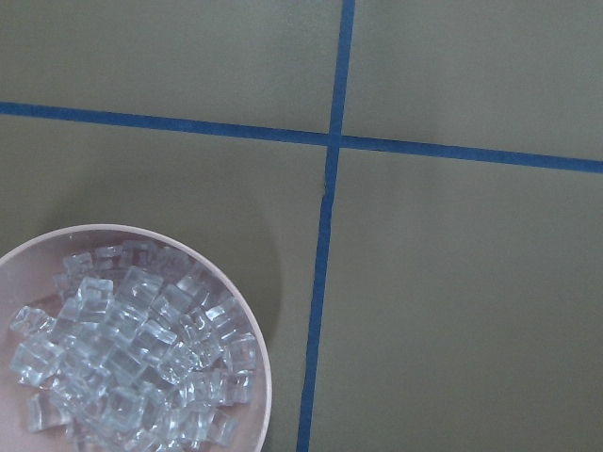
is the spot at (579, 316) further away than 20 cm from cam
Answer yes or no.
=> yes
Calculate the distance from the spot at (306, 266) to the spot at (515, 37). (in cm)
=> That's roughly 25.3 cm.
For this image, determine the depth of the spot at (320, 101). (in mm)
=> It's about 354 mm away.
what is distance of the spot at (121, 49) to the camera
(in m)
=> About 0.351 m.
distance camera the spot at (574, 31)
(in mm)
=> Close to 354 mm.
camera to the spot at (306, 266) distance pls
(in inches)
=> Approximately 14.1 in.
